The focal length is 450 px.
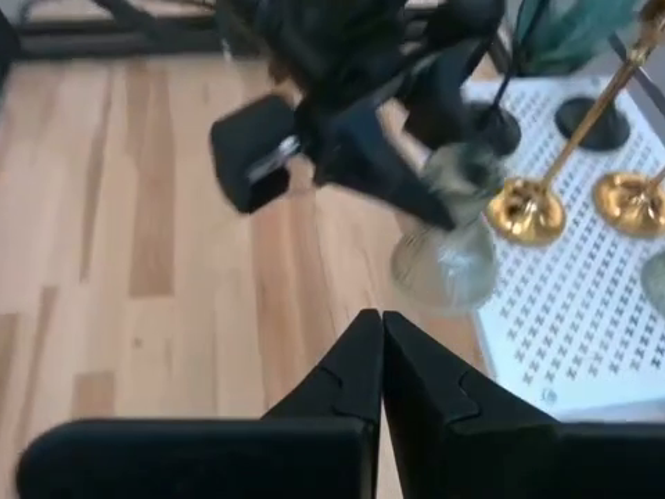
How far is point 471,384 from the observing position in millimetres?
67

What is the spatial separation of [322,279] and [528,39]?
35.2 centimetres

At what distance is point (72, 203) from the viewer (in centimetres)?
53.3

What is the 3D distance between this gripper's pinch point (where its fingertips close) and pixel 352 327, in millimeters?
19

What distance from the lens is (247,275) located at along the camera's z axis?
49.8 cm

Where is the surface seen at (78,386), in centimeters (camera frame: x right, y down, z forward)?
(-24.2, 13.0, 42.8)

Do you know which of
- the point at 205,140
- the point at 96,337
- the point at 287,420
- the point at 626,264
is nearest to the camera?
the point at 287,420

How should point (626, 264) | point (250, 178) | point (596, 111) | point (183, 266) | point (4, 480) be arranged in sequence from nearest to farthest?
point (250, 178)
point (596, 111)
point (626, 264)
point (4, 480)
point (183, 266)

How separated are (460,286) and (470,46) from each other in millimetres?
128

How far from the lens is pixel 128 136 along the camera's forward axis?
0.592 metres

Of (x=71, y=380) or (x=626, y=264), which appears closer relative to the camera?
(x=626, y=264)

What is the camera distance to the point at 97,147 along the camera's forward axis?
579mm

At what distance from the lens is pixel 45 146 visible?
22.65 inches

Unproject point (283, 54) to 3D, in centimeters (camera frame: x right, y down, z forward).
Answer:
(-2.5, -10.0, 23.1)

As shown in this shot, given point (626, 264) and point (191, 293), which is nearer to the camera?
point (626, 264)

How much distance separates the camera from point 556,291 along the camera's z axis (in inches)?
12.99

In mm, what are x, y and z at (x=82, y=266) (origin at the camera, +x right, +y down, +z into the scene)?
(-273, 19, 492)

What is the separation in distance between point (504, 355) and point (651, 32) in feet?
0.667

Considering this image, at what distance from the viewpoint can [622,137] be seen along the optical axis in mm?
414

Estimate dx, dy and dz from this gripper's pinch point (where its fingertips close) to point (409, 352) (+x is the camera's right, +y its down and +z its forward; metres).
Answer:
(0.001, -0.001, -0.030)

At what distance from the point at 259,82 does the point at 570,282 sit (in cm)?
50.8

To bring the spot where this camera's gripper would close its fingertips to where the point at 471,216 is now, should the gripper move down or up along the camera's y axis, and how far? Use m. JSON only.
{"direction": "up", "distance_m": 0.035}

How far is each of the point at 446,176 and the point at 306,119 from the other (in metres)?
0.073

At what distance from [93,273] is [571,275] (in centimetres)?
46.5

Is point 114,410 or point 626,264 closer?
point 626,264

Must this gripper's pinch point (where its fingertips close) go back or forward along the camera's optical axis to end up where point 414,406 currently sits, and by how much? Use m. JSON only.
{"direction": "back", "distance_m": 0.038}

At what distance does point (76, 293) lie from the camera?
0.475 meters
